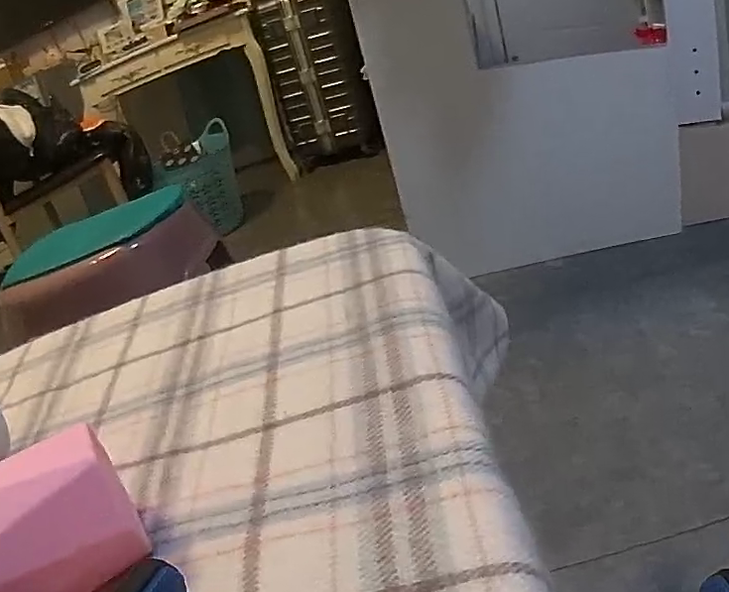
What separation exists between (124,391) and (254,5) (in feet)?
7.092

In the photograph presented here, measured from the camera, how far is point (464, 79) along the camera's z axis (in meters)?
1.099

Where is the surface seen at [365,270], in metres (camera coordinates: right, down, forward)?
(0.000, -0.014, 0.332)

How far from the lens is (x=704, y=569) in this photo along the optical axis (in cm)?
58.9

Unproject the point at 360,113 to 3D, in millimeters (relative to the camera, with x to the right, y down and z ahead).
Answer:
(-28, -699, 2274)

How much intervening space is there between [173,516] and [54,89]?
269.3cm

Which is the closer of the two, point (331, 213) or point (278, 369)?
point (278, 369)

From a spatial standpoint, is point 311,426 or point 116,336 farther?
point 116,336

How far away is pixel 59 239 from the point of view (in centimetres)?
85.3

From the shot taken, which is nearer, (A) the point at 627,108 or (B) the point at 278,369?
(B) the point at 278,369

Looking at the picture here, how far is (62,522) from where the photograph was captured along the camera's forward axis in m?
0.168

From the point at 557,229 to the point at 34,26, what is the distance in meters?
2.508

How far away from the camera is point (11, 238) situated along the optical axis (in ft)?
5.597

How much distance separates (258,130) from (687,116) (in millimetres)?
1714

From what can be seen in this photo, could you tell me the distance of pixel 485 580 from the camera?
152mm

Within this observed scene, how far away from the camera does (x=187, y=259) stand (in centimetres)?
78.0

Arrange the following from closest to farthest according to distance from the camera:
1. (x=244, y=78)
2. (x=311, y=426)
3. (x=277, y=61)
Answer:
(x=311, y=426)
(x=277, y=61)
(x=244, y=78)

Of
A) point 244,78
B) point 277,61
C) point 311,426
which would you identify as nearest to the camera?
point 311,426

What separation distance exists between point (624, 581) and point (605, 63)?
94.1 cm

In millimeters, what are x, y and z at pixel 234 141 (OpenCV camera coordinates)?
(-546, -650, 2463)

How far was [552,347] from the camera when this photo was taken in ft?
3.395

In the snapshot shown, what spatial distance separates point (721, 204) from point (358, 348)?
51.55 inches

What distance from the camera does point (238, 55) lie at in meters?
2.255
